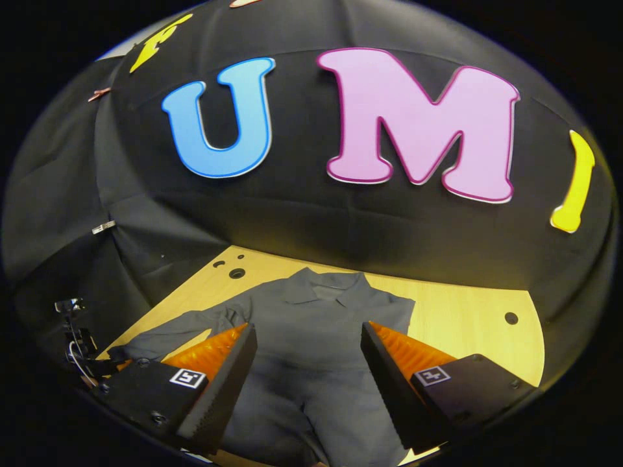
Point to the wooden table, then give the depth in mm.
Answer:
(461, 317), 413 mm

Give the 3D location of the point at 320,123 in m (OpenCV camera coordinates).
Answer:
(0.016, -0.220, 0.321)

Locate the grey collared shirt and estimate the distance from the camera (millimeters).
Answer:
[319,337], 413 millimeters

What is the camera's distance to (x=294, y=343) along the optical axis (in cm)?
39.8

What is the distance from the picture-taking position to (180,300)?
0.513 meters

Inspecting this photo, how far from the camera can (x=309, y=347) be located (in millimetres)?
388

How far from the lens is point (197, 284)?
588 mm

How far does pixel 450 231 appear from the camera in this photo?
0.393 metres

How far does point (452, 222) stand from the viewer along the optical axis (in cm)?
37.4

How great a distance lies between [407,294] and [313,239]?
1.061 feet

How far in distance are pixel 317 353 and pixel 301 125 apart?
1.679 ft

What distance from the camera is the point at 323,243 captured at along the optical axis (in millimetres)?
562

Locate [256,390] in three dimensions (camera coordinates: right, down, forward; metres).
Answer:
(-0.104, 0.343, 0.282)

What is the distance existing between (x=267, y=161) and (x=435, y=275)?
1.830 feet

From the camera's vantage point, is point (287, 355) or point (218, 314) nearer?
point (287, 355)

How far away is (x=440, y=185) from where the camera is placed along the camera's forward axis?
12.82 inches

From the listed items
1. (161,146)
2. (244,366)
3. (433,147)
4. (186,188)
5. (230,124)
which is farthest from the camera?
(186,188)

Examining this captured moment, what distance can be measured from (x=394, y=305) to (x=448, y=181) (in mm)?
355

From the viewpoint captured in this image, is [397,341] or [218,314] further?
[218,314]
